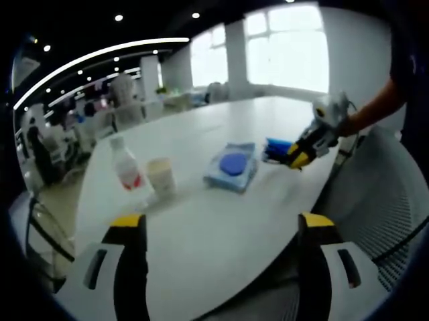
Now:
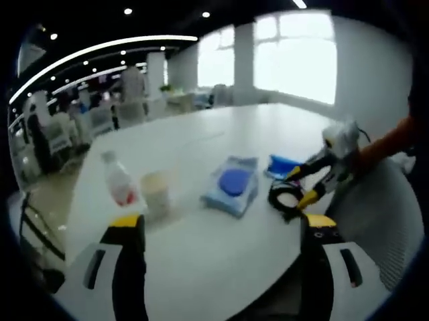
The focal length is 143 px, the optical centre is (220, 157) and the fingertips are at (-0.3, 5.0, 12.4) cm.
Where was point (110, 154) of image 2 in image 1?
[118, 140]
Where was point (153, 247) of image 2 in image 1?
[159, 227]
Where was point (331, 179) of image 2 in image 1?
[322, 144]
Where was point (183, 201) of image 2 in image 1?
[187, 184]
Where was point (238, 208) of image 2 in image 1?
[239, 184]
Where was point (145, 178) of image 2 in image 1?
[150, 163]
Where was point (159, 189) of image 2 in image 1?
[165, 171]
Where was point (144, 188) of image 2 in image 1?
[150, 172]
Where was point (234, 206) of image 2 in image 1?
[236, 183]
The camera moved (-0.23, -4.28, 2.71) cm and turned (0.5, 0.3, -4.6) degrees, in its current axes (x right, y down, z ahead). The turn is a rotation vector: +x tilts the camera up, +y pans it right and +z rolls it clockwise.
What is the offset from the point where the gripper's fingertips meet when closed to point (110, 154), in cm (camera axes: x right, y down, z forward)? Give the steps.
Same point in image 1: (118, 140)
Lens distortion: too large to triangulate
Depth ≈ 19.0 cm
Right of the camera ≈ -18.8 cm
Down from the camera ≈ -0.5 cm
Offset = (right, down, depth) - fingertips = (-18.8, -0.5, 19.0) - (-0.3, 5.0, 12.4) = (-18.5, -5.5, 6.6) cm
Between the fingers? no
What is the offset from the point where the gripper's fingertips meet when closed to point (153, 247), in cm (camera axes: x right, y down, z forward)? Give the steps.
Same point in image 1: (159, 227)
Lens distortion: too large to triangulate
Depth ≈ 21.3 cm
Right of the camera ≈ -13.1 cm
Down from the camera ≈ 17.7 cm
Offset = (right, down, depth) - fingertips = (-13.1, 17.7, 21.3) - (-0.3, 5.0, 12.4) = (-12.8, 12.7, 8.9) cm
Between the fingers? no
